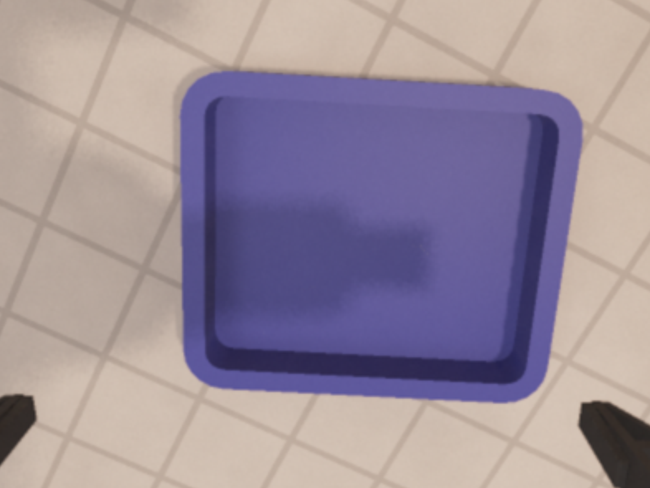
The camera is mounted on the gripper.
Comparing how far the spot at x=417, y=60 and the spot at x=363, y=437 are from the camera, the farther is the spot at x=363, y=437.
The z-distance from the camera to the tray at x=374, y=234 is 0.214 metres.
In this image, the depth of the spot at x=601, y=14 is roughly 0.191 metres.
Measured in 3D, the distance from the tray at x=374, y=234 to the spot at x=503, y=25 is 0.084 metres.
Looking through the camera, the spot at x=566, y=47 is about 0.195 metres away.
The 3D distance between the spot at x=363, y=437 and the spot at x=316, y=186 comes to 0.105 metres.
